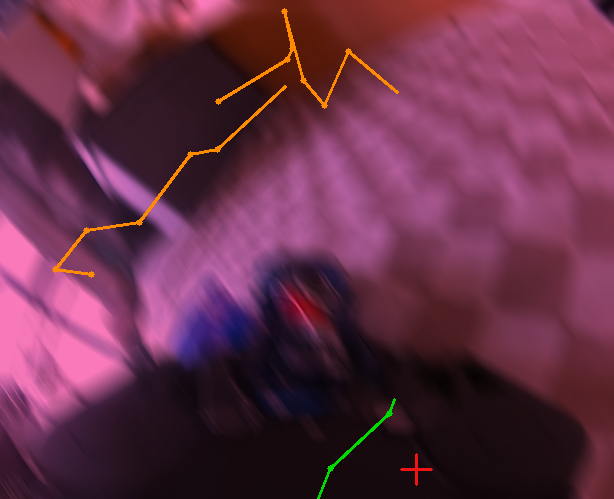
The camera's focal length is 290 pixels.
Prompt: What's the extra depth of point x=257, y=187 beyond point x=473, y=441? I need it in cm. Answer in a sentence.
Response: Compared with point x=473, y=441, point x=257, y=187 is farther from the lens by 41.4 centimeters.

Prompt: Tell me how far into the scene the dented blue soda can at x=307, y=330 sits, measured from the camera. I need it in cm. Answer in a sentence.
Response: From the viewpoint of this photo, the dented blue soda can at x=307, y=330 is 11.7 centimeters away.

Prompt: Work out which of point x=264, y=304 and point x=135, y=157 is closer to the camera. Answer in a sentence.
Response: Of point x=264, y=304 and point x=135, y=157, the camera is closer to point x=264, y=304.

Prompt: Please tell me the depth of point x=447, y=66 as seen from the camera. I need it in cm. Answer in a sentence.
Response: The estimated depth of point x=447, y=66 from the camera is 25.5 centimeters.

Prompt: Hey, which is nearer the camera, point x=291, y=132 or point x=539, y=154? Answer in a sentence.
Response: Of the two, point x=291, y=132 and point x=539, y=154, the one nearest the camera is point x=539, y=154.

